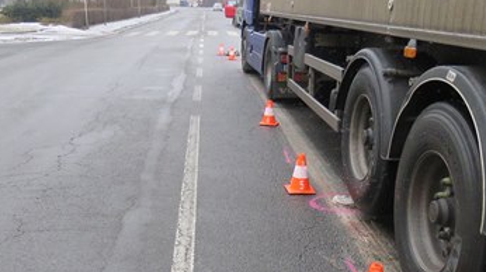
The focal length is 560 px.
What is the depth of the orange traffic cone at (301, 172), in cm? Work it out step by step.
Edge pixels: (298, 154), (310, 195)
True span ≈ 38.8 cm
Span in pixels = √((310 − 298)² + (195 − 154)²) = 43 px
Depth = focal length × true span ÷ span in pixels = 560 × 38.8 ÷ 43 = 505.3 cm
